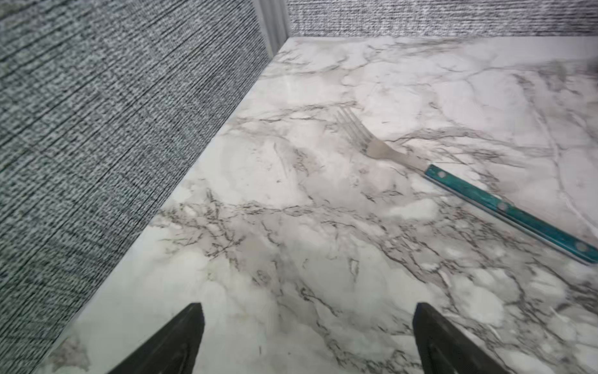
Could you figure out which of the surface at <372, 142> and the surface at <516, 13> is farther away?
surface at <516, 13>

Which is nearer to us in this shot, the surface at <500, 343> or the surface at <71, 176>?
surface at <500, 343>

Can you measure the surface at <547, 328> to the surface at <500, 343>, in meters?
0.029

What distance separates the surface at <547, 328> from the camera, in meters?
0.120

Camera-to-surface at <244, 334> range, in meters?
0.148

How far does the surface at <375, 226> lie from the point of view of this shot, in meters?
0.172

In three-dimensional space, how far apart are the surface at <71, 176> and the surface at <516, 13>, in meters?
0.558

